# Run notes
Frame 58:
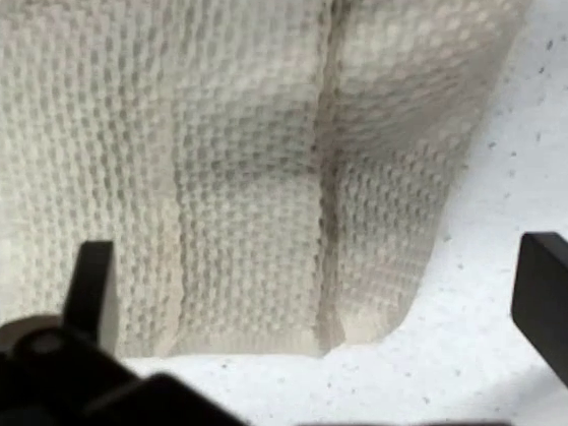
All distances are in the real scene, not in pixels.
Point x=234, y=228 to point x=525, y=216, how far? 12.3 cm
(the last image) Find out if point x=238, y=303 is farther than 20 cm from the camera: yep
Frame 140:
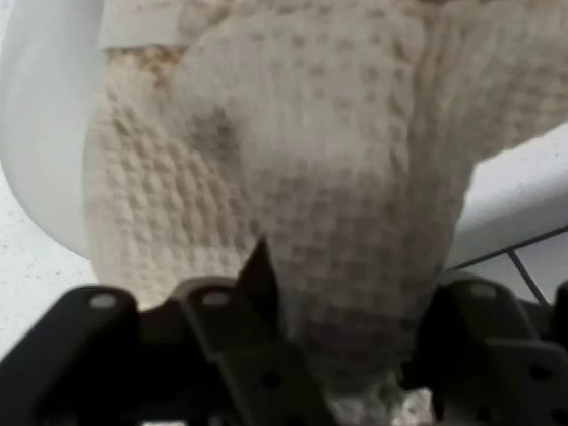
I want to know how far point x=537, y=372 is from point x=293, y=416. 3.4 cm
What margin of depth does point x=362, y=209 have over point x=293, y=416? 3.1 cm
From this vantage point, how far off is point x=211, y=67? 13.1 cm
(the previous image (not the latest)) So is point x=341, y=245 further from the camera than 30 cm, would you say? nope
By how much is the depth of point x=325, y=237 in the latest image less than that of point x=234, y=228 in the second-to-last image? 10.1 cm
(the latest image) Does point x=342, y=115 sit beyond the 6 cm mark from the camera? yep
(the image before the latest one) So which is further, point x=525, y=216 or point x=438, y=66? point x=525, y=216
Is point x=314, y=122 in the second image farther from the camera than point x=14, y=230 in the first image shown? nope
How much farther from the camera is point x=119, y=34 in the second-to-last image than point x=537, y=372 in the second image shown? 8.6 cm
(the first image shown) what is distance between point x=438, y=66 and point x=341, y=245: 6.3 cm
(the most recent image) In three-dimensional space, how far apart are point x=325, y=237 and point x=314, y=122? 1.9 cm
